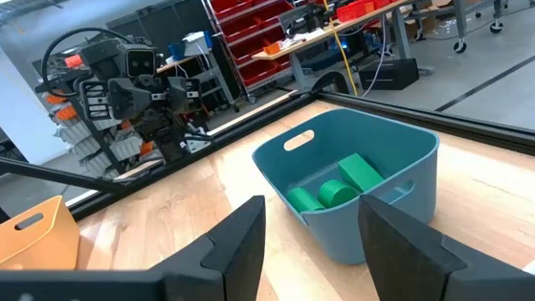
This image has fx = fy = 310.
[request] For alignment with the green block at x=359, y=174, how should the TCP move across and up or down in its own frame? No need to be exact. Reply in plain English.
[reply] Go 8 centimetres to the right and 10 centimetres down.
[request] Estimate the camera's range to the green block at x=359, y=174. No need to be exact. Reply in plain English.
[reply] I'd estimate 37 centimetres.
